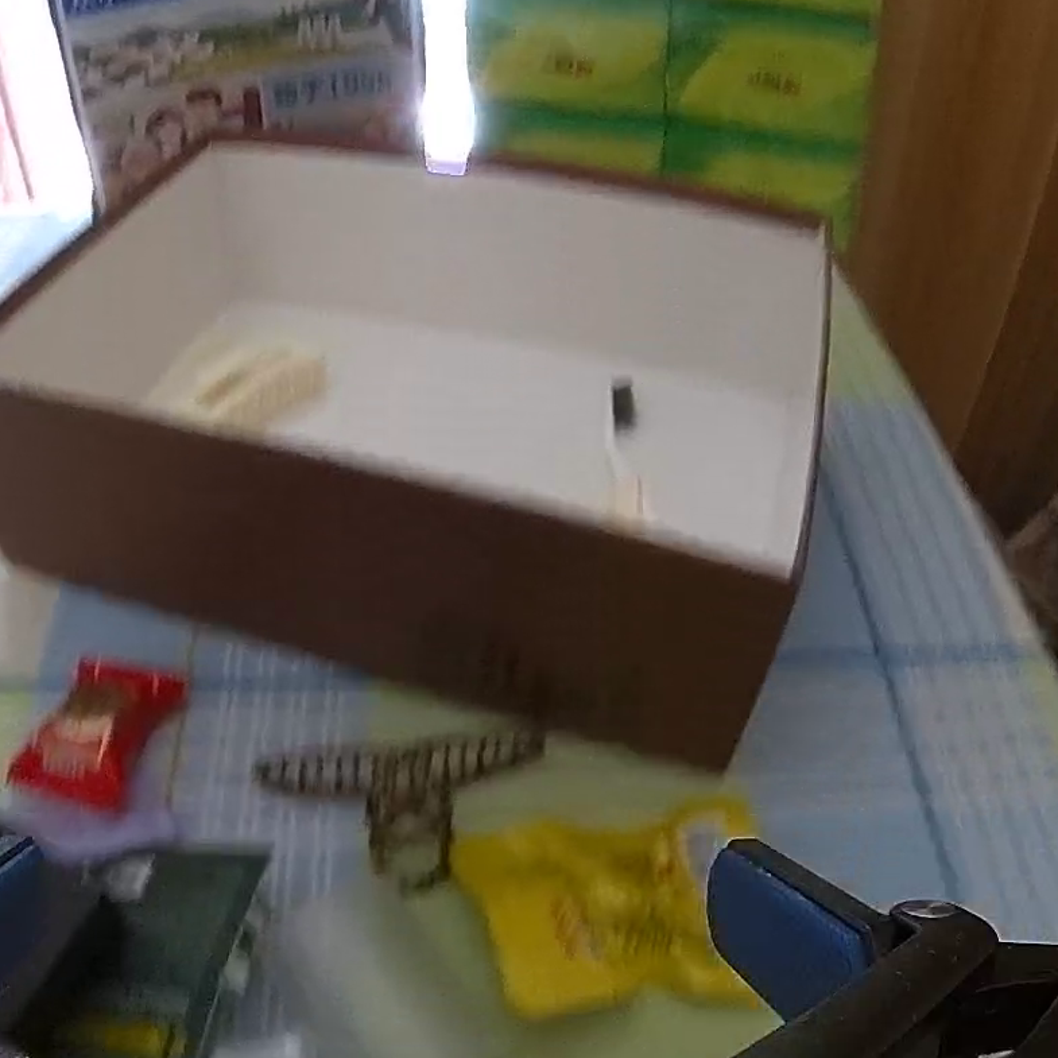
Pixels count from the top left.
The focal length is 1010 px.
To push the cream clip off the farther of the photo's left and right edges, which side of it do I poke, right or left? Answer: left
Suppose two copies of the cream clip slid sideways at the same speed in opposite directions. Which way, right or left, is the one that exits the photo last going? Answer: right
